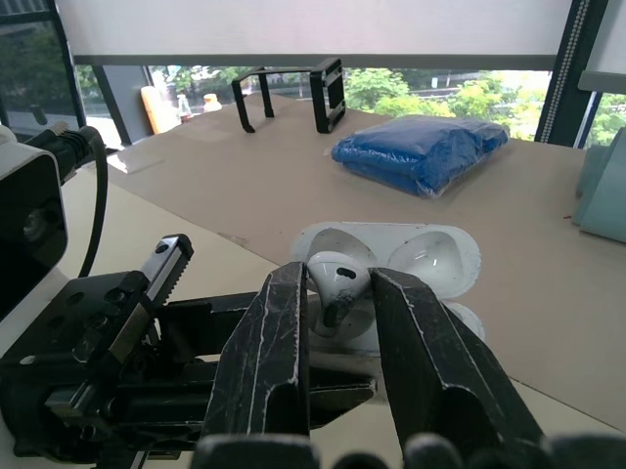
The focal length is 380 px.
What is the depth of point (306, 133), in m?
0.587
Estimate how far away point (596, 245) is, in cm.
33.4
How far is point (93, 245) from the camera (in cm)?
21.5
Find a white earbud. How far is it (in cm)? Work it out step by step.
Location: (339, 277)
Opposite edges: (319, 294), (367, 289)
Apparent size = √((367 - 319)² + (294 - 289)²) = 48 px
Real size ≈ 1.3 cm
Distance = focal length · real size / apparent size = 380 · 1.3 / 48 = 10.3 cm
